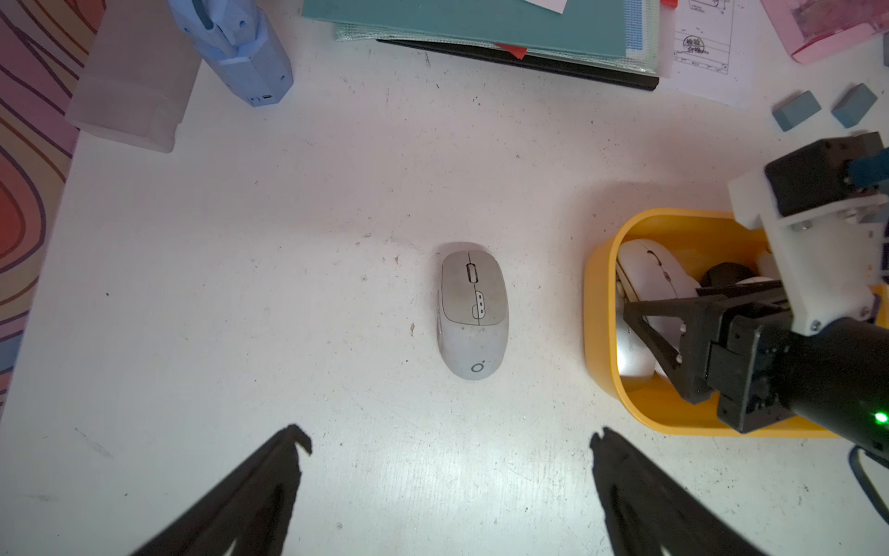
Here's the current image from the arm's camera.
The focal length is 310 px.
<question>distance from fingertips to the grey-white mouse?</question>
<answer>Distance from the fingertips to the grey-white mouse: 6.7 in.</answer>
